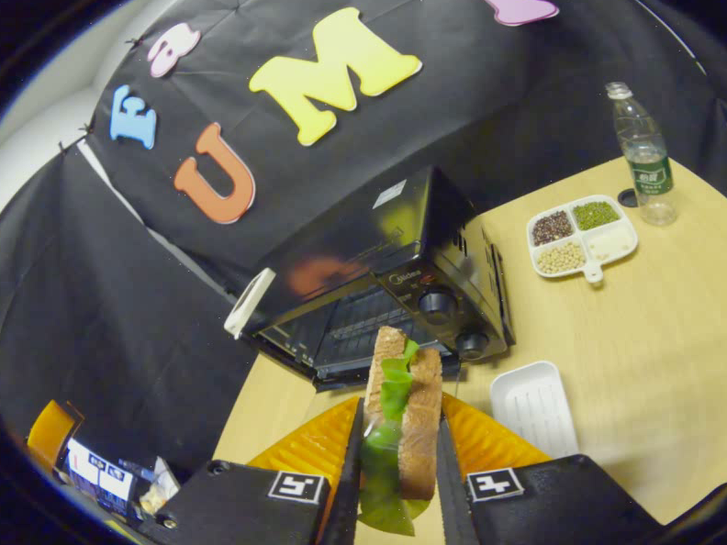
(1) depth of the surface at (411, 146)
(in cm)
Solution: 57.1
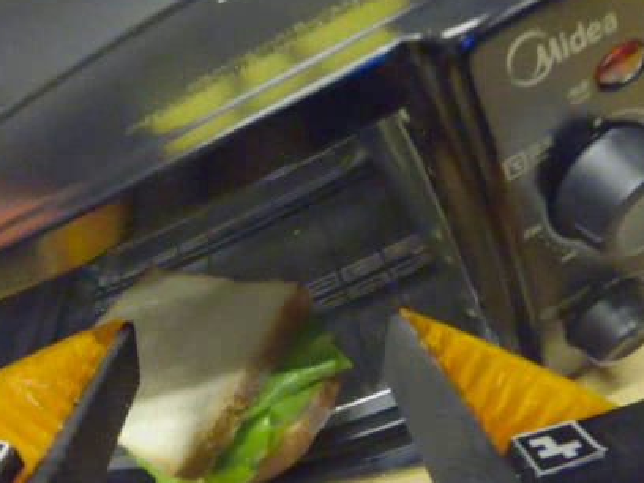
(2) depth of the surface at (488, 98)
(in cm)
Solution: 10.8
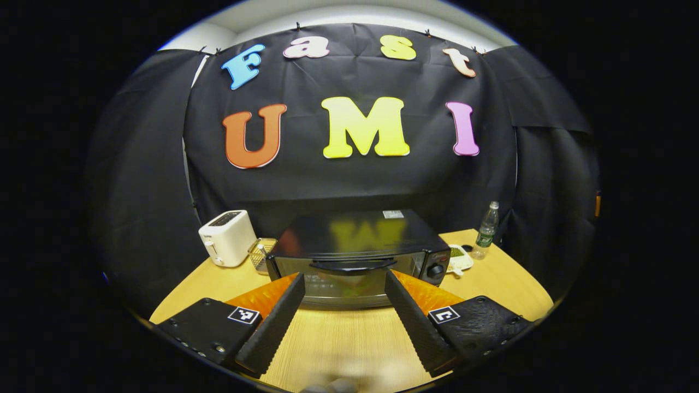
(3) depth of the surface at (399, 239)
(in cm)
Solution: 29.0
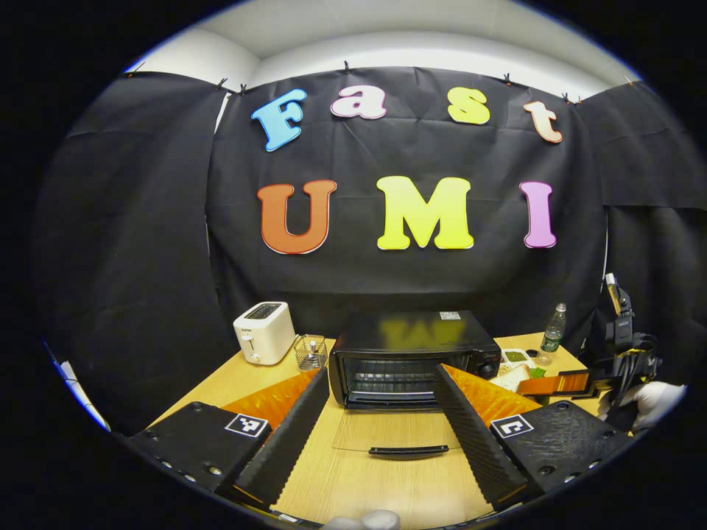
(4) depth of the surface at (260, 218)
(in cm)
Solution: 84.5
